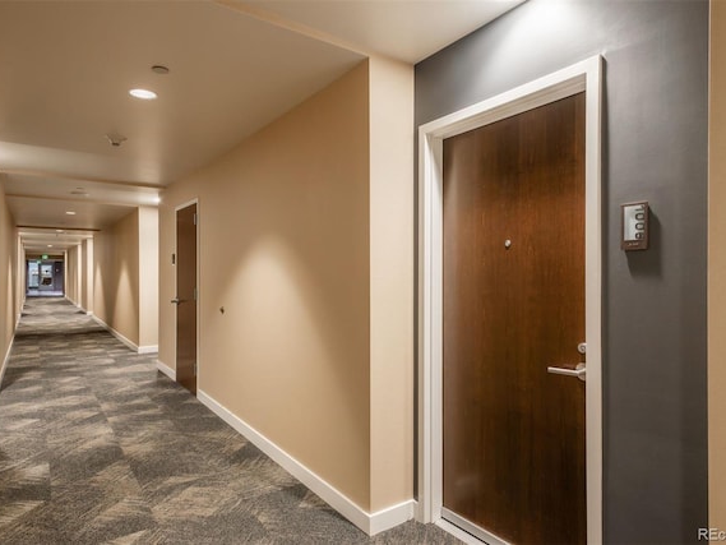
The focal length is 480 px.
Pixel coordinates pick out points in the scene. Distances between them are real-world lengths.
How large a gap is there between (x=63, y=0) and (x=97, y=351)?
7.05m

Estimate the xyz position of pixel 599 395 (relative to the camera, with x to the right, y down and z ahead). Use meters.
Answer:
(0.83, 0.43, 1.68)

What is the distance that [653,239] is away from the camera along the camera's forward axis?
1540 millimetres

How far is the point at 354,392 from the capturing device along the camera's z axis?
2.52 meters

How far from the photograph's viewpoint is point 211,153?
430cm

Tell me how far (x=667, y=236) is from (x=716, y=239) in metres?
0.34

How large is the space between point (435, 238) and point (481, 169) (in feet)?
1.35

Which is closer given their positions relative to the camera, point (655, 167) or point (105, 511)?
point (655, 167)

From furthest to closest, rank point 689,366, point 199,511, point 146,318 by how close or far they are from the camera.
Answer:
point 146,318
point 199,511
point 689,366

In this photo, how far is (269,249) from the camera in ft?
11.1

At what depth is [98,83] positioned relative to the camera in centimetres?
272

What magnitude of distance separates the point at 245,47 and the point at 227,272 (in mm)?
2225

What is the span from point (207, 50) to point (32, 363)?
250 inches

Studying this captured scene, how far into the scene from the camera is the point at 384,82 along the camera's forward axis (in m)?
2.43

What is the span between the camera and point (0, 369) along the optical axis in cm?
560

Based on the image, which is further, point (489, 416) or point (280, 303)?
point (280, 303)

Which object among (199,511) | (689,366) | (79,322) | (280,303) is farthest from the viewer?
(79,322)

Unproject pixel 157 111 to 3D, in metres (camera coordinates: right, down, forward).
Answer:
(-1.34, -1.05, 3.19)

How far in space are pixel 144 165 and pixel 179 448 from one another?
275cm

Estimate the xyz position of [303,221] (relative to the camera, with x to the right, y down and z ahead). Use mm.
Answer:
(-367, -313, 2973)

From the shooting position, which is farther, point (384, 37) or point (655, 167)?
point (384, 37)

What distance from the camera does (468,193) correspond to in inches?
91.6

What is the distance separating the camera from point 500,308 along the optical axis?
2.17 m
